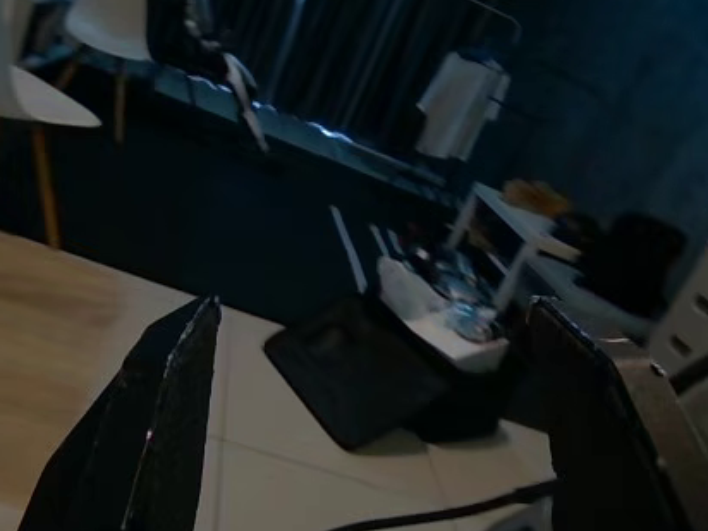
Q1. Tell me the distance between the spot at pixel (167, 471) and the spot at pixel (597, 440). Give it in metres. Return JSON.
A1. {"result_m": 0.051}

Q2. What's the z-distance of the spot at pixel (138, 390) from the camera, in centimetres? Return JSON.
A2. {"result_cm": 7.8}

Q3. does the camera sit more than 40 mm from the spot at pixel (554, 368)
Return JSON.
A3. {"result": true}

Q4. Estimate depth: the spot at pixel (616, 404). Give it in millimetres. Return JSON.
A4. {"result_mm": 82}

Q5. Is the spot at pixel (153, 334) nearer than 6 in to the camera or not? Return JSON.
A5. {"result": true}

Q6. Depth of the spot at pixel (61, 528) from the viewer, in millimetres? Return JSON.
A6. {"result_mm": 64}

